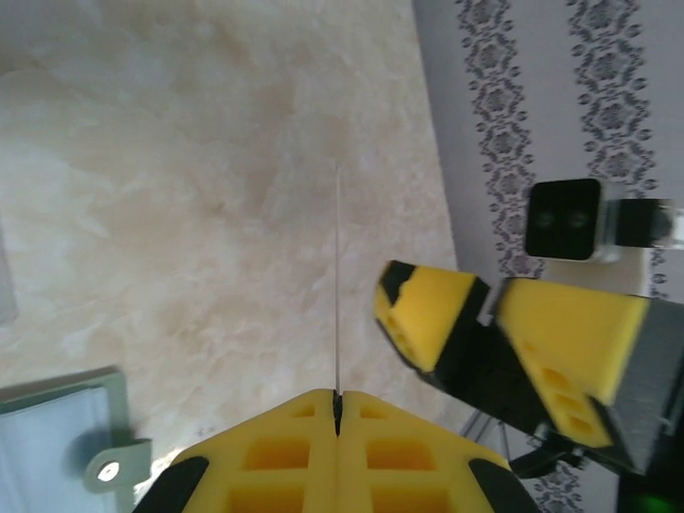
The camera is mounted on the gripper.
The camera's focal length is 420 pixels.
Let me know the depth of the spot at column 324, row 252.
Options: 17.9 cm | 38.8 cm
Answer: 38.8 cm
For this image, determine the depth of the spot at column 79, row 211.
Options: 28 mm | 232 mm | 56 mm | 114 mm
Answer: 232 mm
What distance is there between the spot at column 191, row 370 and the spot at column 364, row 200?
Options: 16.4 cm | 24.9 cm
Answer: 24.9 cm
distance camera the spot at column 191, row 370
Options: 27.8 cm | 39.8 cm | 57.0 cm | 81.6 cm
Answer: 27.8 cm
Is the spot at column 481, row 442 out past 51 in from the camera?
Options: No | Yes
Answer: No
